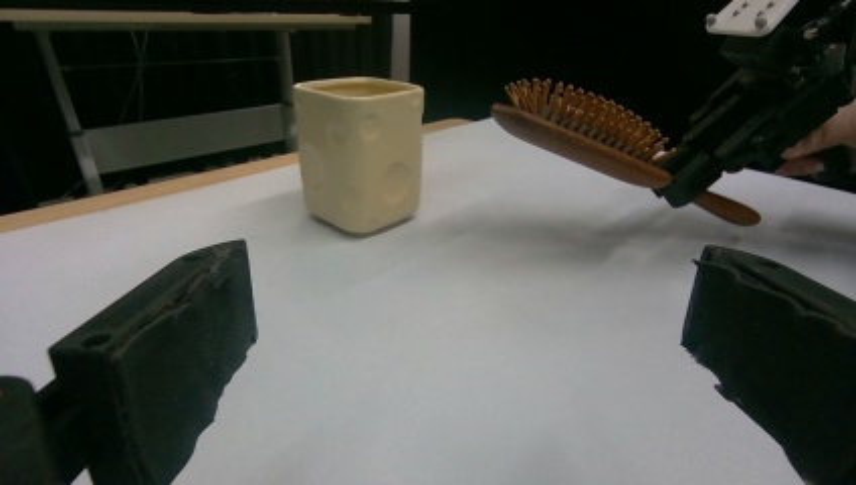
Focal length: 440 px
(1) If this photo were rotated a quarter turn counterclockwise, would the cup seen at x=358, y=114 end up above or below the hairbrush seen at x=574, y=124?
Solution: Below
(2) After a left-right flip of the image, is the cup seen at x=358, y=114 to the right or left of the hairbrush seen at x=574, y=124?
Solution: Right
